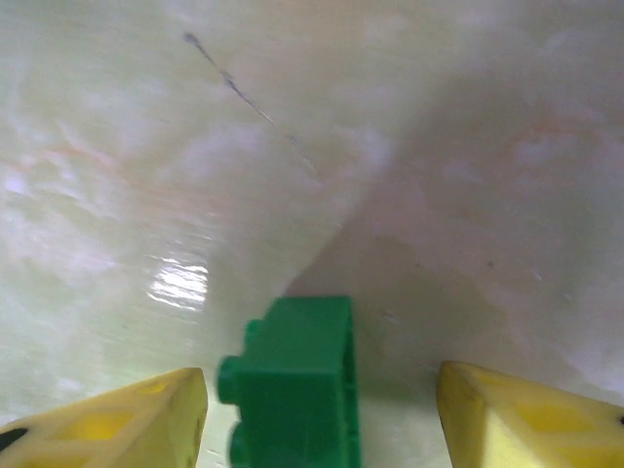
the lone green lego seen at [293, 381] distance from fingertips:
31 millimetres
